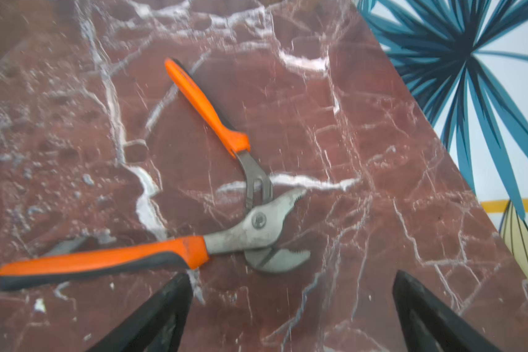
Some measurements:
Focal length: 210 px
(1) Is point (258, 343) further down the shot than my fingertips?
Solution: Yes.
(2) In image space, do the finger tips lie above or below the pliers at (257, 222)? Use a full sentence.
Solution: In the photo, the finger tips are below the pliers at (257, 222).
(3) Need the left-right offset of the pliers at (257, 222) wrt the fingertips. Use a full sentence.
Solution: The arm's lateral step to align the jaws with the pliers at (257, 222) is 27mm left.
